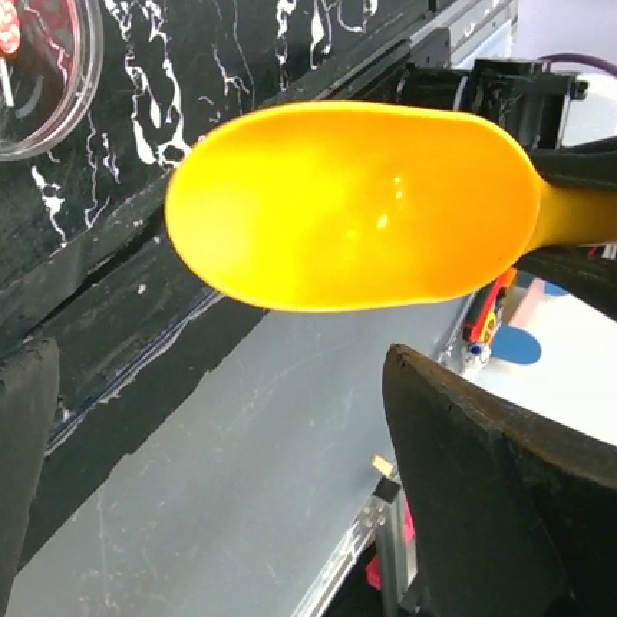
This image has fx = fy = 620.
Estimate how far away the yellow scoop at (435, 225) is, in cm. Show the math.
True size ≈ 5.9 cm
Edge pixels: (435, 111), (435, 300)
Size in pixels = 300 - 111 = 189 px
Distance from the camera = focal length · true size / size in pixels = 620 · 5.9 / 189 = 19.4 cm
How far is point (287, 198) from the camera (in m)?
0.180
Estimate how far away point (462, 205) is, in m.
0.206
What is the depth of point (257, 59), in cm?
39.3
